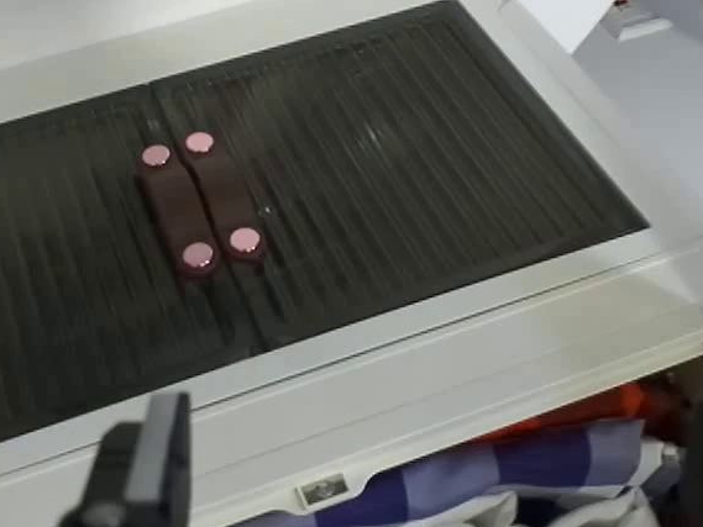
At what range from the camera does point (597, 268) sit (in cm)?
41.6

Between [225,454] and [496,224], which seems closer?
[225,454]

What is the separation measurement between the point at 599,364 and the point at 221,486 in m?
0.16

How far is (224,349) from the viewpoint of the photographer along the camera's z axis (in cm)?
40.0

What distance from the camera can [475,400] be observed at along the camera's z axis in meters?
0.37

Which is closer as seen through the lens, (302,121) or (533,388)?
(533,388)

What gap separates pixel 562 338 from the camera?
0.39m

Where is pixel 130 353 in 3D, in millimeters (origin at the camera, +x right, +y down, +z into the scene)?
(-100, 41, 402)

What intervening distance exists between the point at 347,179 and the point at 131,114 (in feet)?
0.41

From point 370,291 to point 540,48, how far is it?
192 millimetres

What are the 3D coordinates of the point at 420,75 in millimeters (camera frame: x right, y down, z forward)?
(36, -101, 506)

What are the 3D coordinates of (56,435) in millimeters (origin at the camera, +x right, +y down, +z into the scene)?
(-128, 75, 381)

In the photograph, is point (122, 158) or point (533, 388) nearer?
point (533, 388)

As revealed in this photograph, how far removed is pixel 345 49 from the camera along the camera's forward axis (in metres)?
0.52

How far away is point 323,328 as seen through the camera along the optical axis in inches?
15.85

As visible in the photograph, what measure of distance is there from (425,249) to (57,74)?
23.0 centimetres

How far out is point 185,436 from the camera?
140 millimetres

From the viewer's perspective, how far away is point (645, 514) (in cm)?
44.3

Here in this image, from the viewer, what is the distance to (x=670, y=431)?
0.44 meters

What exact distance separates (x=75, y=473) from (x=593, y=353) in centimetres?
22.3
